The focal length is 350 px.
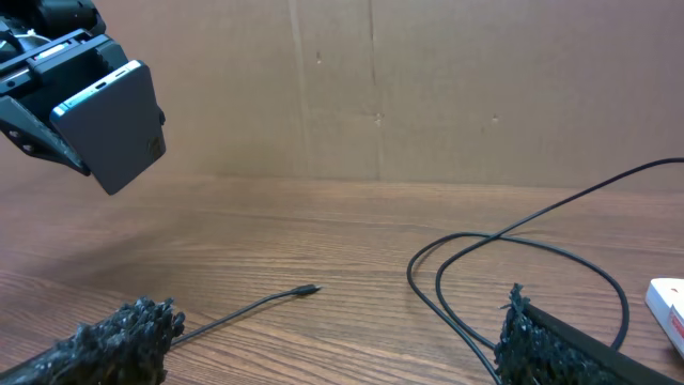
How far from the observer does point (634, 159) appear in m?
0.507

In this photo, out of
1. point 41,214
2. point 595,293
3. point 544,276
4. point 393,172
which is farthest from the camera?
point 41,214

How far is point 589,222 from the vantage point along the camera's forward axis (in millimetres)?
456

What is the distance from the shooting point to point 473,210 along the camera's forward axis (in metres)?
0.521

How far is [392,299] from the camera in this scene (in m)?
0.368

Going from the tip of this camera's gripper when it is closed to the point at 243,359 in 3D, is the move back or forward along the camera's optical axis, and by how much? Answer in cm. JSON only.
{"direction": "forward", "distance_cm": 22.3}

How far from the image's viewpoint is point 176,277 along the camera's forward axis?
0.444 m

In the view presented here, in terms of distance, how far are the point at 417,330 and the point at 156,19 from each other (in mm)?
748

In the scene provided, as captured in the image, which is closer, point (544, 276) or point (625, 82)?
point (544, 276)

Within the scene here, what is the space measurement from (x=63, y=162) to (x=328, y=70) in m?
0.431

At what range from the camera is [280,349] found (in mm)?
323

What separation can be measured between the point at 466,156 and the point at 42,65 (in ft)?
1.829

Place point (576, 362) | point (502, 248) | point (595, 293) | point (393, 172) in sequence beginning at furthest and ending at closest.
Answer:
point (393, 172) > point (502, 248) > point (595, 293) > point (576, 362)

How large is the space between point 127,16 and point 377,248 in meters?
0.708

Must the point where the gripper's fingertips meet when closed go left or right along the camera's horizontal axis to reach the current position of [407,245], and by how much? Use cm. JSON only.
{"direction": "right", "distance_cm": 9.1}

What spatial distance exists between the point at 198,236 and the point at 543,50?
1.908 ft

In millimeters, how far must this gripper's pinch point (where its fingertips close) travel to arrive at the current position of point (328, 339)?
256

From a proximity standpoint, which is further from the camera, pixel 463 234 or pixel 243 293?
pixel 463 234

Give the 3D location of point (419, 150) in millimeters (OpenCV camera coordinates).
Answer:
(143, -72, 614)

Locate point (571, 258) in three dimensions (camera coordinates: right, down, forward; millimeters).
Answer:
(268, 78, 397)

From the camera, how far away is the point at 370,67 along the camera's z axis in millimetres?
587

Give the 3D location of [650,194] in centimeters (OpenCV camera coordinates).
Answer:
(46.2, 0.5, 50.9)

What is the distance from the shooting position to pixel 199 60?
69.7 cm

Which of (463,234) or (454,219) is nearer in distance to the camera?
(463,234)

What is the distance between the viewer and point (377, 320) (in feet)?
1.127

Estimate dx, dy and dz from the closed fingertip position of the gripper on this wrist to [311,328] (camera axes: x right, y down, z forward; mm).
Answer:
(-27, 102, 248)

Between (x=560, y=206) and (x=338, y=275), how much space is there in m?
0.343
